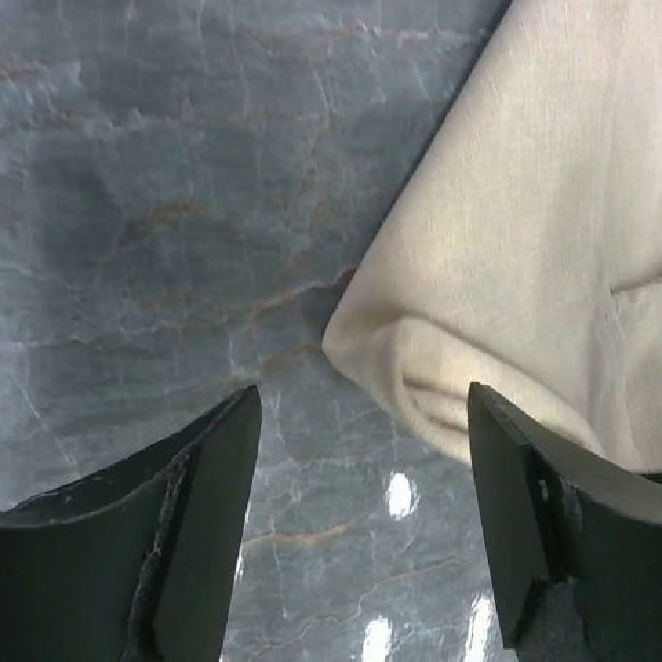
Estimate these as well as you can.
The distance from the camera to the plain beige-tan cloth napkin at (584, 237) comes out to 10 in.
The lateral correction needed for the plain beige-tan cloth napkin at (584, 237) is to the right.
